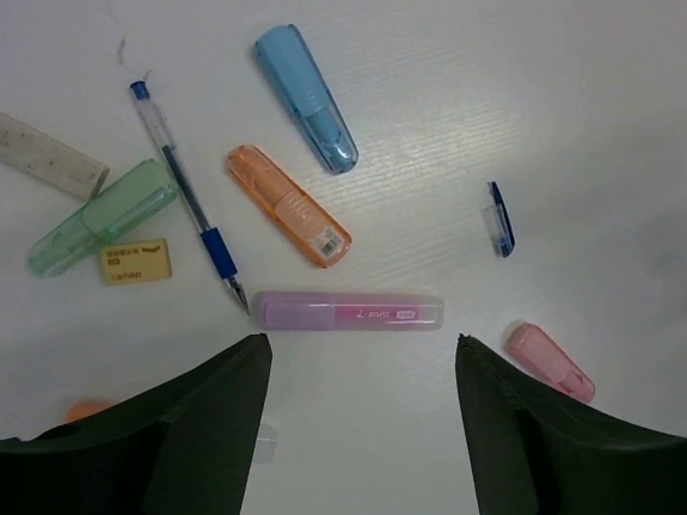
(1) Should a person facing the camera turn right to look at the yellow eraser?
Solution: Yes
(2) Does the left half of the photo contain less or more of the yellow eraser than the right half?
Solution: More
